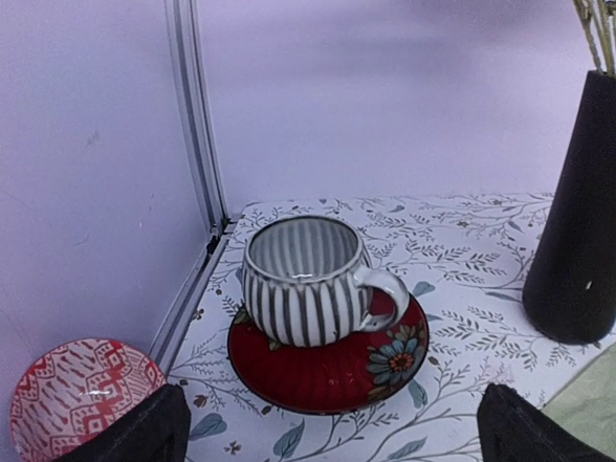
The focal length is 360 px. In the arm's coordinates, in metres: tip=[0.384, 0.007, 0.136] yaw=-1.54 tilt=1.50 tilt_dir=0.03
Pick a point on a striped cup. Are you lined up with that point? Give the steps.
Striped cup: at (310, 280)
Going straight down, the gripper lands: below the image
Offset right in the image: about -0.018 m
Offset up in the image: about 0.124 m
Image right, in the arm's axes = (cos(yaw), sin(yaw)) = (cos(-1.54), sin(-1.54)) = (0.031, -1.000)
Image up, in the arm's axes = (-sin(yaw), cos(yaw)) = (1.000, 0.031)
Move = offset right * image right + offset up * image up = -0.018 * (0.031, -1.000) + 0.124 * (1.000, 0.031) = (0.123, 0.022) m
Target = tip + move = (0.384, 0.007) + (0.123, 0.022) = (0.507, 0.029) m
Length of the move = sqrt(0.123^2 + 0.022^2) = 0.125 m
Lined up (within 0.02 m)? 0.125 >= 0.02, so no
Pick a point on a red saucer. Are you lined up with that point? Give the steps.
Red saucer: at (348, 374)
Going straight down, the gripper lands: below the image
Offset right in the image: about 0.003 m
Offset up in the image: about 0.105 m
Image right, in the arm's axes = (cos(yaw), sin(yaw)) = (cos(-1.54), sin(-1.54)) = (0.031, -1.000)
Image up, in the arm's axes = (-sin(yaw), cos(yaw)) = (1.000, 0.031)
Move = offset right * image right + offset up * image up = 0.003 * (0.031, -1.000) + 0.105 * (1.000, 0.031) = (0.105, 0.000) m
Target = tip + move = (0.384, 0.007) + (0.105, 0.000) = (0.489, 0.007) m
Length of the move = sqrt(0.105^2 + 0.000^2) = 0.105 m
Lined up (within 0.02 m)? 0.105 >= 0.02, so no
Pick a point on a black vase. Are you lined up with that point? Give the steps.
Black vase: at (606, 198)
Going straight down, the gripper lands: below the image
Offset right in the image: about 0.184 m
Offset up in the image: about 0.120 m
Image right, in the arm's axes = (cos(yaw), sin(yaw)) = (cos(-1.54), sin(-1.54)) = (0.031, -1.000)
Image up, in the arm's axes = (-sin(yaw), cos(yaw)) = (1.000, 0.031)
Move = offset right * image right + offset up * image up = 0.184 * (0.031, -1.000) + 0.120 * (1.000, 0.031) = (0.126, -0.180) m
Target = tip + move = (0.384, 0.007) + (0.126, -0.180) = (0.510, -0.173) m
Length of the move = sqrt(0.126^2 + (-0.180)^2) = 0.220 m
Lined up (within 0.02 m)? 0.220 >= 0.02, so no
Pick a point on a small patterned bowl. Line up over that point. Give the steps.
Small patterned bowl: at (87, 381)
Going straight down, the gripper lands: below the image
Offset right in the image: about -0.191 m
Offset up in the image: about 0.067 m
Image right, in the arm's axes = (cos(yaw), sin(yaw)) = (cos(-1.54), sin(-1.54)) = (0.031, -1.000)
Image up, in the arm's axes = (-sin(yaw), cos(yaw)) = (1.000, 0.031)
Move = offset right * image right + offset up * image up = -0.191 * (0.031, -1.000) + 0.067 * (1.000, 0.031) = (0.061, 0.193) m
Target = tip + move = (0.384, 0.007) + (0.061, 0.193) = (0.445, 0.200) m
Length of the move = sqrt(0.061^2 + 0.193^2) = 0.202 m
Lined up to begin with (within 0.02 m)? 0.202 >= 0.02, so no
